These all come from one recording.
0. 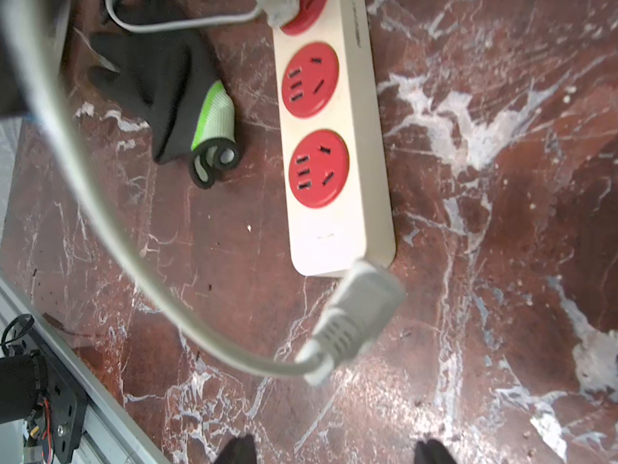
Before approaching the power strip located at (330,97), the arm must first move 0cm to the left and 6cm up.
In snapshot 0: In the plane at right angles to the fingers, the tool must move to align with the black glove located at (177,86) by 12cm to the left and 5cm up.
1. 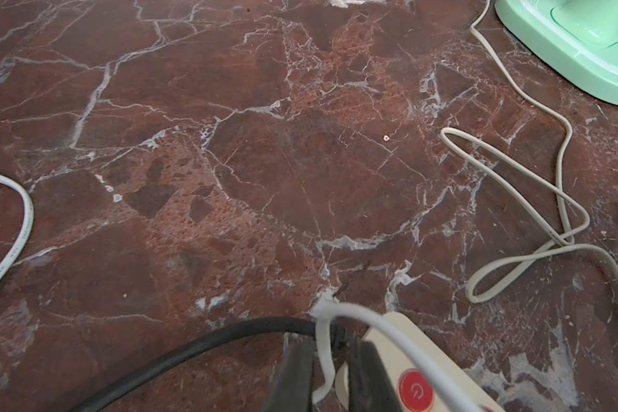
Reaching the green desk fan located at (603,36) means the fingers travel 27cm to the right, 3cm up and 30cm forward.
